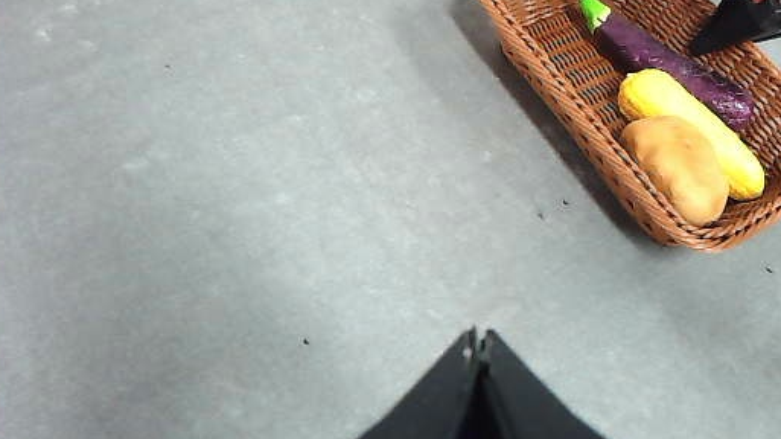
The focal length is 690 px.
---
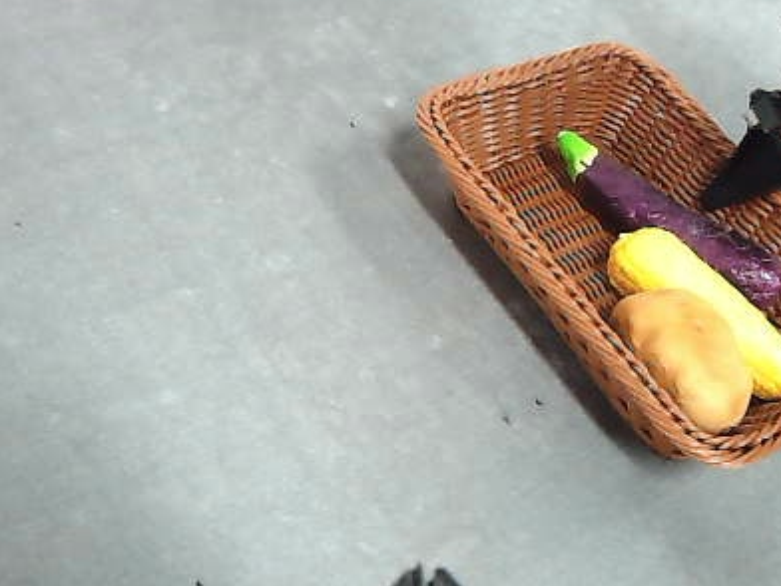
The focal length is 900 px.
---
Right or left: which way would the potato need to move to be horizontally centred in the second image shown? left
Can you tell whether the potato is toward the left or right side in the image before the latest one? right
